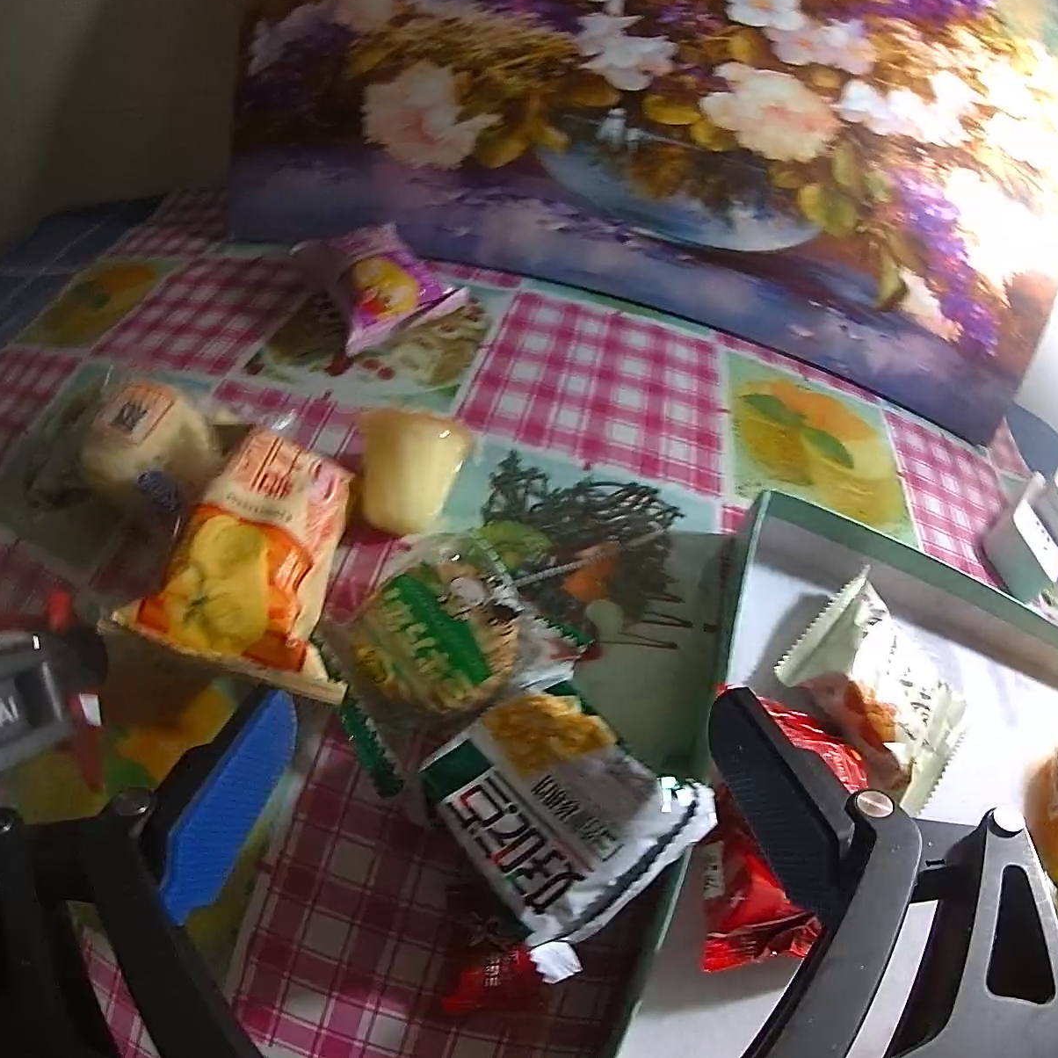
Question: If the image were mirrored left-to-right, which side would the flower painting near (807, 136) be on relative to the pale snack near (412, 458), left or right?
Answer: left

Question: If the box drawn around the flower painting near (807, 136) is expanded until it covers the pale snack near (412, 458) too, which vertical edge of the box stays where it was, the left or right one?
Answer: right

Question: Scanning the photo from top to bottom, which of the pale snack near (412, 458) or the flower painting near (807, 136) would you reach first?
Answer: the flower painting

